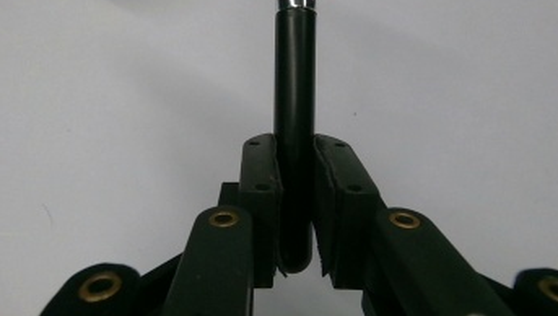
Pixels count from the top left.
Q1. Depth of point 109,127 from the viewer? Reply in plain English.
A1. Maybe 16.9 centimeters.

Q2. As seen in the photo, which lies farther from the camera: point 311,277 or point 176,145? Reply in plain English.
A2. That would be point 176,145.

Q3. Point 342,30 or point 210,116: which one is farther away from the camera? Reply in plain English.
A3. I'd go with point 342,30.

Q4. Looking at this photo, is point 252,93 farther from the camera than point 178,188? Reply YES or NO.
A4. YES

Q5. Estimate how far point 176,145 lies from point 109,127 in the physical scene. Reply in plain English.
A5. approx 3.7 centimeters

